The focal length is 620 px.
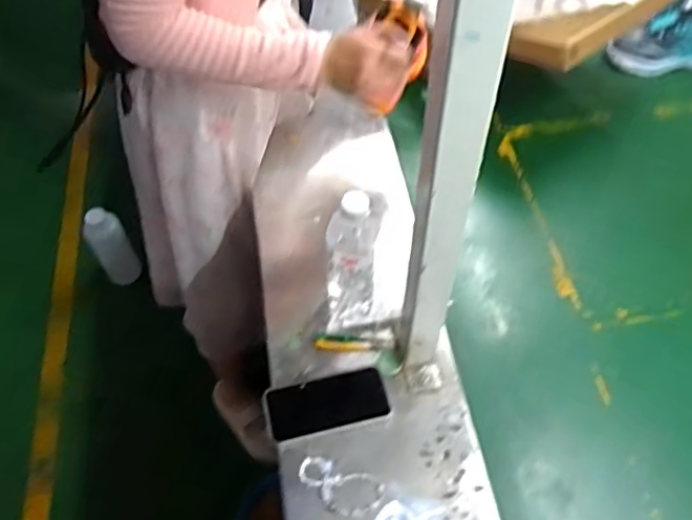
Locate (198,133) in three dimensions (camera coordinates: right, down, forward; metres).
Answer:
(-0.213, -0.183, 0.902)

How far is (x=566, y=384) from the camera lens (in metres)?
0.812

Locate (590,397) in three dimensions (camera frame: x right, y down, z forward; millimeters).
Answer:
(313, 176, 799)

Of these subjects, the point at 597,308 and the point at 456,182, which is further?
the point at 597,308

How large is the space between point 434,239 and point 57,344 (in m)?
1.330

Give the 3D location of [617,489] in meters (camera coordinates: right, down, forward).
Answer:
(0.318, 0.269, 0.733)

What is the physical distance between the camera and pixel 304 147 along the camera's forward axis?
101.2 centimetres

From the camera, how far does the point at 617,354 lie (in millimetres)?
825

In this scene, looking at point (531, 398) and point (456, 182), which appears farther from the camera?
point (531, 398)

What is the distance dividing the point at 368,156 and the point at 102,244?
2.778ft

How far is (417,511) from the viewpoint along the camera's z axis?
694 mm

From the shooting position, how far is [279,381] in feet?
2.548

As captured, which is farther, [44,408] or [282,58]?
[44,408]

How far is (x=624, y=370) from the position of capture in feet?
2.664

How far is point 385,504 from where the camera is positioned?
2.282 ft

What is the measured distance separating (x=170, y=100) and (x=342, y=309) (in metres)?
0.379

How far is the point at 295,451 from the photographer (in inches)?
28.61

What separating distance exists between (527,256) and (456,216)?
1.338ft

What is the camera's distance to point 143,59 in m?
0.732

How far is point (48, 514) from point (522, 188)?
1.202 metres

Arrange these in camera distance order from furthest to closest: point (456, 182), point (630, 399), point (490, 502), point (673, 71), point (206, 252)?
point (673, 71) → point (206, 252) → point (630, 399) → point (490, 502) → point (456, 182)

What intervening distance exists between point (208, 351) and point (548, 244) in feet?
2.383

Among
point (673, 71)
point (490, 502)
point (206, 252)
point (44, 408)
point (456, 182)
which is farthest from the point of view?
point (44, 408)
